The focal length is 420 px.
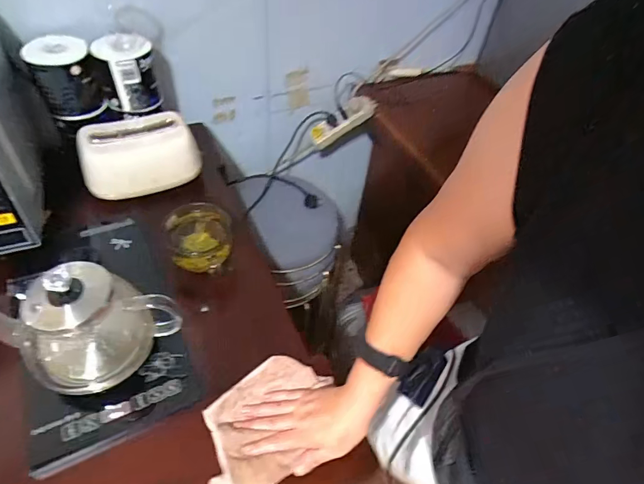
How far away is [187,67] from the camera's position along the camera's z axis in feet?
2.775

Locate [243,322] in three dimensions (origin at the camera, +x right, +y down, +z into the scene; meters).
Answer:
(-0.125, 0.128, 0.663)

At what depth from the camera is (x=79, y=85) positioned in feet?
2.243

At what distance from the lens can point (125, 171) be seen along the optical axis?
69.9 centimetres

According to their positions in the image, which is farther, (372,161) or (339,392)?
(372,161)

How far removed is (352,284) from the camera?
1456 mm

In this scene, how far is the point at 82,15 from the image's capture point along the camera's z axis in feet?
2.355

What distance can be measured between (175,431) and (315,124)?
0.730 meters

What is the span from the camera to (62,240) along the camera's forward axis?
2.100ft

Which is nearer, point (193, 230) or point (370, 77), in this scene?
point (193, 230)

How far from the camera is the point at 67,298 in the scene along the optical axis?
0.437 m

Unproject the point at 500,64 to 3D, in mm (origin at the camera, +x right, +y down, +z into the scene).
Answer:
(470, -467, 1093)

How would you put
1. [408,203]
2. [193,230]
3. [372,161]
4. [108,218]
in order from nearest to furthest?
[193,230], [108,218], [372,161], [408,203]

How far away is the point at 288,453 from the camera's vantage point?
1.611ft

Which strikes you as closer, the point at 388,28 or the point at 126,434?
the point at 126,434

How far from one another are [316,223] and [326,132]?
21.4cm

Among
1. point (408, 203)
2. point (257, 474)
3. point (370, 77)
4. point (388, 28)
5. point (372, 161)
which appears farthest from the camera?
point (408, 203)

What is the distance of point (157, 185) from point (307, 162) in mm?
477

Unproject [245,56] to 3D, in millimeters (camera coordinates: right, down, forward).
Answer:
(-148, -359, 802)

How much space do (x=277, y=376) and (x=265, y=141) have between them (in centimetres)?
64.9

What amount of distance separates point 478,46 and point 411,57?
0.630 feet

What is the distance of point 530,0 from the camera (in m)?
0.991

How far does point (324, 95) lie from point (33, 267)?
0.670 m
